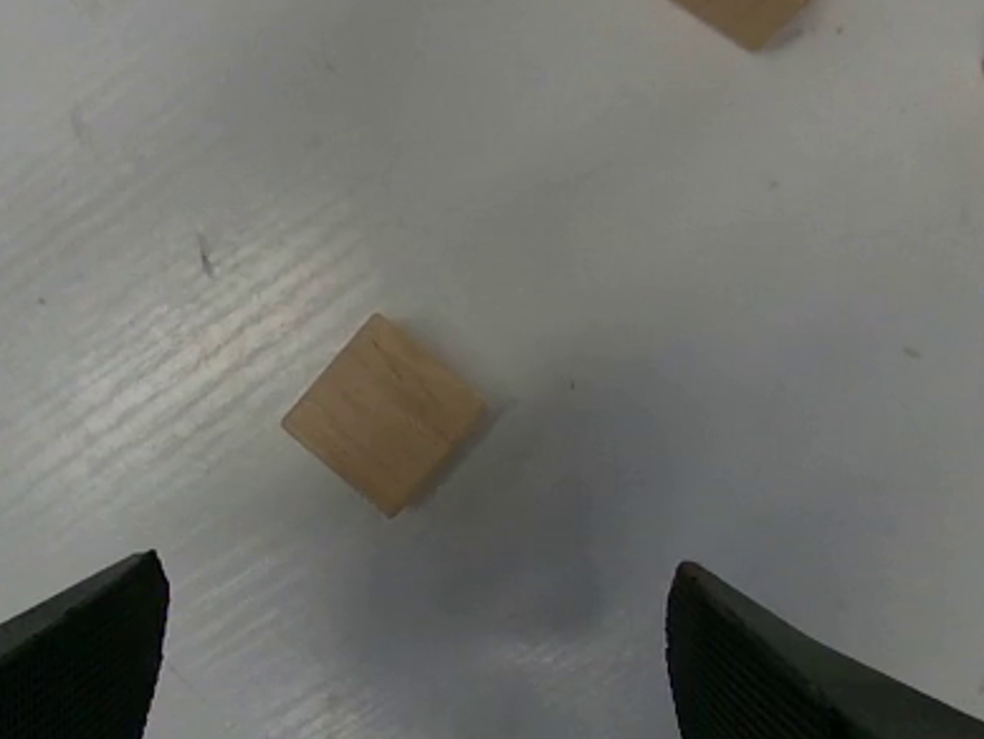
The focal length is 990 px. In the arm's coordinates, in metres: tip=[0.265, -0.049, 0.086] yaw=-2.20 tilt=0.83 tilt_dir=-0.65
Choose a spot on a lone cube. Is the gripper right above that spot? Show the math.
Lone cube: at (383, 413)
Where the gripper would land: (418, 520)
Offset right in the picture ≈ -0.006 m
Offset up in the picture ≈ 0.024 m
Picture right, in the arm's axes = (cos(yaw), sin(yaw)) = (cos(-2.20), sin(-2.20)) = (-0.589, -0.808)
Picture up, in the arm's axes = (-sin(yaw), cos(yaw)) = (0.808, -0.589)
Move = offset right × picture right + offset up × picture up = -0.006 × (-0.589, -0.808) + 0.024 × (0.808, -0.589) = (0.023, -0.009) m
Target = tip + move = (0.265, -0.049) + (0.023, -0.009) = (0.288, -0.058) m
Length of the move = √(0.023² + (-0.009)²) = 0.025 m
Lined up (within 0.02 m)? 0.025 ≥ 0.02, so no
